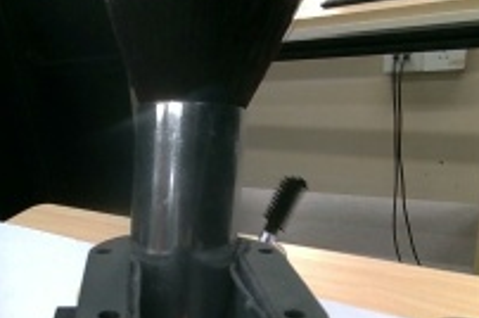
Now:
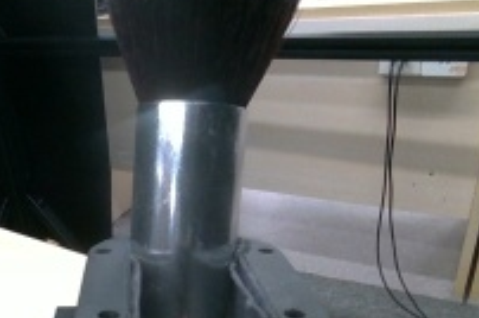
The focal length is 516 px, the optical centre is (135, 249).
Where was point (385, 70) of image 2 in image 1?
[388, 67]
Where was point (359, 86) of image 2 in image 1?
[364, 85]
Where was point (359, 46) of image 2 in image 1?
[356, 43]
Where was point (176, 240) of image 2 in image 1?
moved
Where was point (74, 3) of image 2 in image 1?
[103, 26]
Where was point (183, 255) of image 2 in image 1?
moved
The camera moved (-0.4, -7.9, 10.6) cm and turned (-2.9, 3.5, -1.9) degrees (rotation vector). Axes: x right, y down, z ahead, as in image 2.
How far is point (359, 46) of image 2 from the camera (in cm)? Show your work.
In image 1: (356, 43)
Lens distortion: small
Without the rotation = (356, 43) rotated by (2.9, -3.5, 1.9) degrees = (331, 25)
Disparity in x = 331 − 359 = -28 px
Pixels from centre = 331 − 135 = 196 px
Depth = (focal length × move right − pixels from centre × move ahead) / disparity = (516 × (-0.4) − 196 × 10.6) / (-28) = (-206.4 − 2077.6) / (-28) = -2284 / (-28) = 81.6 cm
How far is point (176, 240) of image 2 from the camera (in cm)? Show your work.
In image 1: it moved, so can't triangulate
Depth by eye ≈ 8.0 cm
